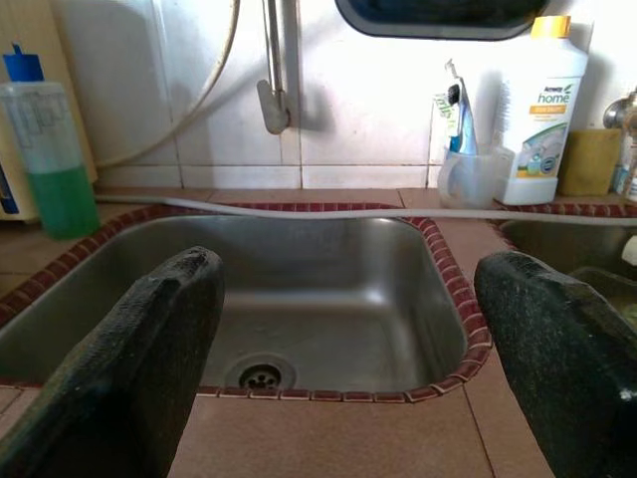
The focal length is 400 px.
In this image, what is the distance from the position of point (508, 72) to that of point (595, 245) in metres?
0.251

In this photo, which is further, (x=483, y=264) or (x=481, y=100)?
(x=481, y=100)

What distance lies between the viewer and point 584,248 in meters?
0.516

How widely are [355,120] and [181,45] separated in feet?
0.848

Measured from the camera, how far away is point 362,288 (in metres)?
0.563

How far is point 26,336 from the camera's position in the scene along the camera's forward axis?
1.143ft

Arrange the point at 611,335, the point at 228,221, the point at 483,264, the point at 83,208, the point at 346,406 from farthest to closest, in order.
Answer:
the point at 228,221 → the point at 83,208 → the point at 346,406 → the point at 483,264 → the point at 611,335

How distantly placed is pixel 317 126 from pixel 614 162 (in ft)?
1.334

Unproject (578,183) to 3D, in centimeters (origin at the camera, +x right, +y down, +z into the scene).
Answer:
(35.6, -6.8, 53.9)

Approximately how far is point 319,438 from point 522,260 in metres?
0.171

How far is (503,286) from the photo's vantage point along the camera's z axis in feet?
0.289

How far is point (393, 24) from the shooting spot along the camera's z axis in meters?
0.487

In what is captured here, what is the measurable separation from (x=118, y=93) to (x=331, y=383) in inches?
19.36

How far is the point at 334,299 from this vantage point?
573 millimetres

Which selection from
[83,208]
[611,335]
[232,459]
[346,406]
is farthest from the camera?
[83,208]

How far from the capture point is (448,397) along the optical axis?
23.9 centimetres

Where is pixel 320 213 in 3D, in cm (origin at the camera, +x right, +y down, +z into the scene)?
(0.4, -2.6, 52.4)

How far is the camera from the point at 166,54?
54.0cm

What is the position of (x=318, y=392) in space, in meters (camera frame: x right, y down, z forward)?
(0.000, 0.098, 0.245)

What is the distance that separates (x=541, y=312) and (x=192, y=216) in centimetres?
51.7

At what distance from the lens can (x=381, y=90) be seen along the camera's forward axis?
0.546 m

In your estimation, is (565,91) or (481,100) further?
(481,100)
